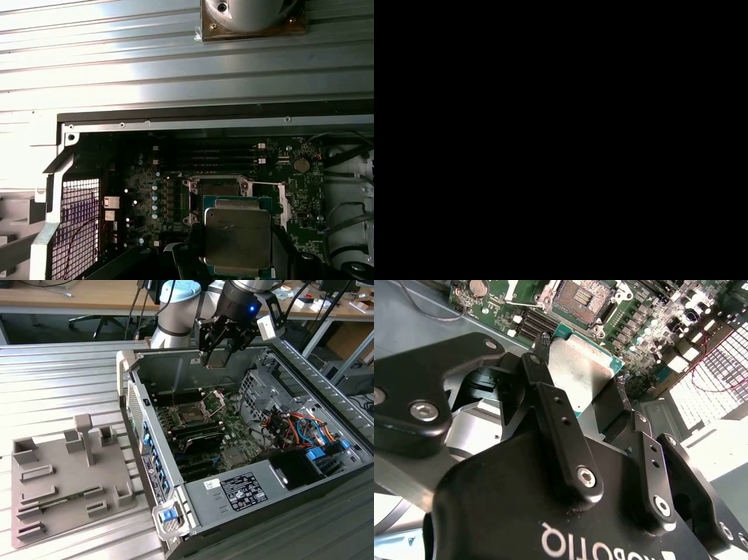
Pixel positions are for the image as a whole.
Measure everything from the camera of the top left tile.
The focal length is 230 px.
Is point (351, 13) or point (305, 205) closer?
point (305, 205)

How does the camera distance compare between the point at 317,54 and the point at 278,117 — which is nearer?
the point at 278,117

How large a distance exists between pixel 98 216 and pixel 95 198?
0.087 ft

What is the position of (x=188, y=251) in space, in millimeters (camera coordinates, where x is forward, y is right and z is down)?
(108, 1, 51)

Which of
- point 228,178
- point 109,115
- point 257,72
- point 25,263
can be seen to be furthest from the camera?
point 25,263

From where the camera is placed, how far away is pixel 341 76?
333mm

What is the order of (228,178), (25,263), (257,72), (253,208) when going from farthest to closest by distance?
(25,263)
(257,72)
(228,178)
(253,208)

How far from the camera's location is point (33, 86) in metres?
0.42

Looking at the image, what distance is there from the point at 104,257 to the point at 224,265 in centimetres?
23.9

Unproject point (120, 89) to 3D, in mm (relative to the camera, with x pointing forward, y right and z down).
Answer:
(392, -111, -93)

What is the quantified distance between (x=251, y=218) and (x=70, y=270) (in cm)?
22.1

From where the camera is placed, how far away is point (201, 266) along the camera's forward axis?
9.4 cm

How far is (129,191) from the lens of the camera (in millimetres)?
349

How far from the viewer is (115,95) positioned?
39.2 cm

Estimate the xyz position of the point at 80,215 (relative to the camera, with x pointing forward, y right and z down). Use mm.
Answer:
(277, -126, 86)

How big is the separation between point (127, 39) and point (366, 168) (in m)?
0.42

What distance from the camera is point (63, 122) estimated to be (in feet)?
0.69

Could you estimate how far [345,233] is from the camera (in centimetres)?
30.9

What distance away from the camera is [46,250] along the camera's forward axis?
0.20 meters

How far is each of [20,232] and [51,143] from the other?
279 millimetres

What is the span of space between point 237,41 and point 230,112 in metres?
0.23

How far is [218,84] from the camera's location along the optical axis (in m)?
0.36

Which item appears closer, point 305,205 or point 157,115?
point 157,115
